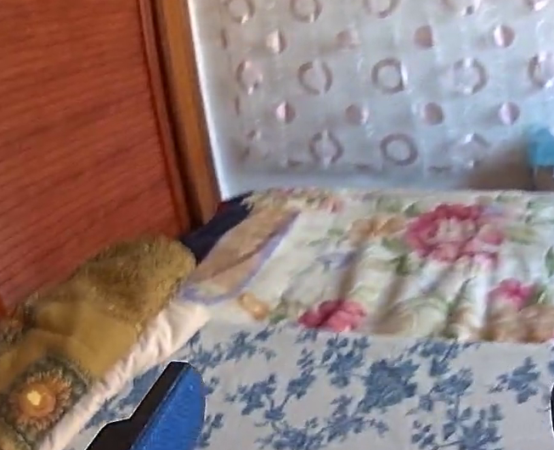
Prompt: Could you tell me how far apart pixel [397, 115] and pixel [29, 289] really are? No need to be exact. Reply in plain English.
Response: In the real scene, pixel [397, 115] and pixel [29, 289] are separated by 1.6 metres, point to point.

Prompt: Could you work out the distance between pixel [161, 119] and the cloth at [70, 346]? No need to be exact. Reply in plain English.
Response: The real-world distance between pixel [161, 119] and the cloth at [70, 346] is approximately 1.0 metres.

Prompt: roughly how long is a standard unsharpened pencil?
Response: about 19 cm

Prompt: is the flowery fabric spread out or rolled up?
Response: it's spread out over the surface.

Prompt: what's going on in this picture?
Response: a gripper with a blue tip is reaching over a surface covered in floral fabrics, next to a reddish wooden panel and a patterned sheer curtain.

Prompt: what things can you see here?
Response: floral fabrics, a mustard-coloured textile, a wooden panel, a patterned curtain

